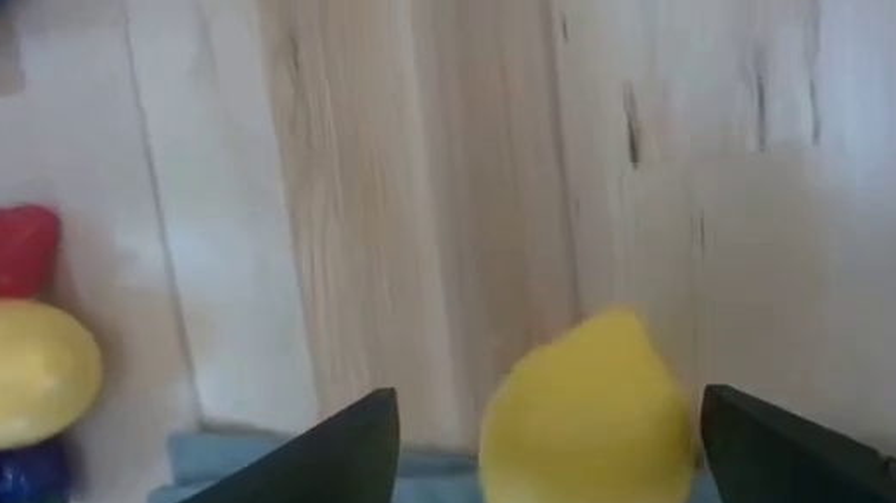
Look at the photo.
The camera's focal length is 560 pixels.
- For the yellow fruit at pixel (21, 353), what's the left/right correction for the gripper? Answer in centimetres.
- left by 14 centimetres
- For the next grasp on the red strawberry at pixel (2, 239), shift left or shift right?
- left
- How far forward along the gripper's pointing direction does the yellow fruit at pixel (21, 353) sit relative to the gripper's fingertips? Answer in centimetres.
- 4 centimetres
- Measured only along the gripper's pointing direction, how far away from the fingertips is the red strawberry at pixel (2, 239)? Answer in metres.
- 0.07 metres
